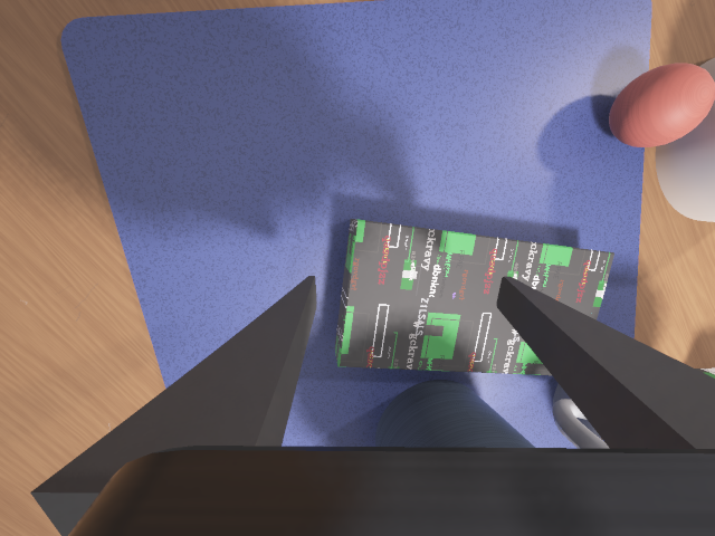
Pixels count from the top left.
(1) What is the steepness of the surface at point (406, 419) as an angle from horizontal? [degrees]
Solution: 85
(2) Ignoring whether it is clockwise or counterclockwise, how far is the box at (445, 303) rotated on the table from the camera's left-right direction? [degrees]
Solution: 7
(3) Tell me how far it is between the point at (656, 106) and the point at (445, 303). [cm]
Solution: 14.2
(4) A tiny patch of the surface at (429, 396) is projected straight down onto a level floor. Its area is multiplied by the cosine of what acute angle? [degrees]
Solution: 85
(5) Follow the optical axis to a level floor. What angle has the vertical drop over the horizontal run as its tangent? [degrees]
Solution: 76
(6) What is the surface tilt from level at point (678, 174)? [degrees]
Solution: 86
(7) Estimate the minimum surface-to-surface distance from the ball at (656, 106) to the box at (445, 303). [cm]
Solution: 6.0
